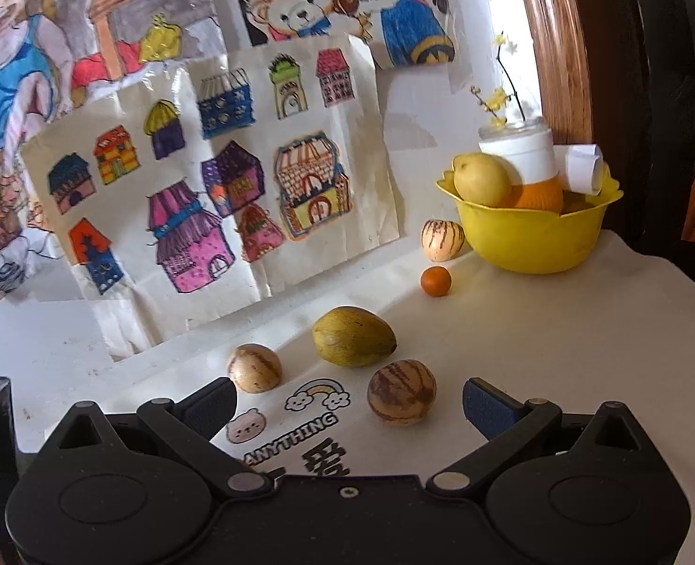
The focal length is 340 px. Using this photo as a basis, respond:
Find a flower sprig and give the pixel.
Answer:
(499, 99)

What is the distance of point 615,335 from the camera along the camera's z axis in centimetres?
25.3

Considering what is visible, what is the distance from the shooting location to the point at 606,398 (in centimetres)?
21.0

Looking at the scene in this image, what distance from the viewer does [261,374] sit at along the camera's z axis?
0.298m

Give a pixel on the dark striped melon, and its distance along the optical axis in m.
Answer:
(402, 392), 0.229 m

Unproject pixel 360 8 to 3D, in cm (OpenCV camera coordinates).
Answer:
(1.4, -30.3, 30.0)

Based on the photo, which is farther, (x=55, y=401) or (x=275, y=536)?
(x=55, y=401)

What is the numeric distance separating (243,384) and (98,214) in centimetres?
21.9

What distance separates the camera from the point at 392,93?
36.3 centimetres

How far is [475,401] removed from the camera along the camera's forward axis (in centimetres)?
11.9

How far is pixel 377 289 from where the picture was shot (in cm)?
40.5

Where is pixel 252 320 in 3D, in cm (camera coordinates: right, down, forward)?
(-10.9, 4.3, 39.2)

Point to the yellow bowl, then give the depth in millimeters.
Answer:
(528,236), 301 millimeters

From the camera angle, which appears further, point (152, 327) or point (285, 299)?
point (285, 299)

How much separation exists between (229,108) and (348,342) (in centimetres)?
24.5

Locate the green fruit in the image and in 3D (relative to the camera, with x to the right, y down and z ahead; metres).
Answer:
(354,335), at (0.005, 0.043, 0.288)

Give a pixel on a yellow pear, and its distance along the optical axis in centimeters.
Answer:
(482, 180), 29.4 centimeters

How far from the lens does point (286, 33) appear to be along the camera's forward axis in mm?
285

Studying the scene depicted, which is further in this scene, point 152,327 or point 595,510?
point 152,327

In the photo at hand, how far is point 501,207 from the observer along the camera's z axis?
12.15 inches

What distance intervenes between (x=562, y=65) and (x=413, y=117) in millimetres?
213

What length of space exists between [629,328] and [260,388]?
356 millimetres
